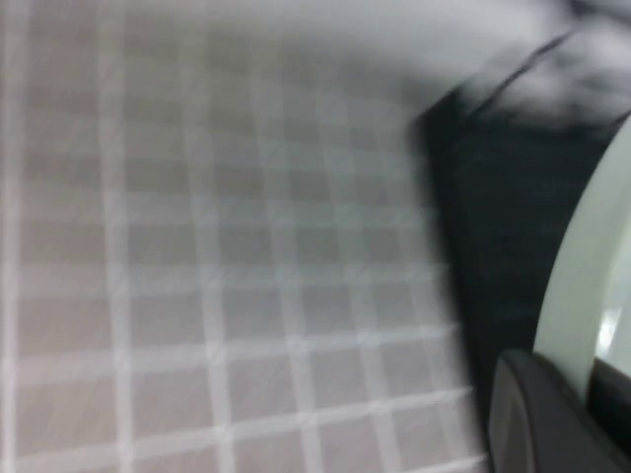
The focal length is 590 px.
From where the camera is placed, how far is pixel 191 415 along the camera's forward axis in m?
0.350

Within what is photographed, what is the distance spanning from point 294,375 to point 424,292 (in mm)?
133

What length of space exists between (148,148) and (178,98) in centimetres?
4.9

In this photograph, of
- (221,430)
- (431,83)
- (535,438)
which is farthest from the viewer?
(431,83)

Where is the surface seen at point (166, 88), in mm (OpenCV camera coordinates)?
(-105, -113, 431)

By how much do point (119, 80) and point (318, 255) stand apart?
18.6cm

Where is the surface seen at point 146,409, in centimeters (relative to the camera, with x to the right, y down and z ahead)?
(-9.4, 9.4, 34.1)

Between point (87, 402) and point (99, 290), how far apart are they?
6.7cm

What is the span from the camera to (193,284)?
1.270 feet

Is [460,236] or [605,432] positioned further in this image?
[460,236]

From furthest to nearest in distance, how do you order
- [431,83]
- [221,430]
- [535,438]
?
[431,83]
[221,430]
[535,438]

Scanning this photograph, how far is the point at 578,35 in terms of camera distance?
474 millimetres

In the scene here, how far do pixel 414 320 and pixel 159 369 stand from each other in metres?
0.192

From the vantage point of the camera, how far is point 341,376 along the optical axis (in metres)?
0.401

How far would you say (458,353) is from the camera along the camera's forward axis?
44.7 cm

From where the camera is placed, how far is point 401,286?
0.456 m

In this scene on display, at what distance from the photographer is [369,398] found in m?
0.402

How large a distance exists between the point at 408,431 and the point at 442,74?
289 mm

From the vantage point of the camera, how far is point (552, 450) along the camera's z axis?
7.6 centimetres

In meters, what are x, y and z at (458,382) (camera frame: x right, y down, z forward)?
(0.107, 0.101, 0.434)

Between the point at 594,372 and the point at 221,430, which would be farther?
the point at 221,430

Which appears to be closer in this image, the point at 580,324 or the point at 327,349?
the point at 580,324

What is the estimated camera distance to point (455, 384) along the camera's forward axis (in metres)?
0.432
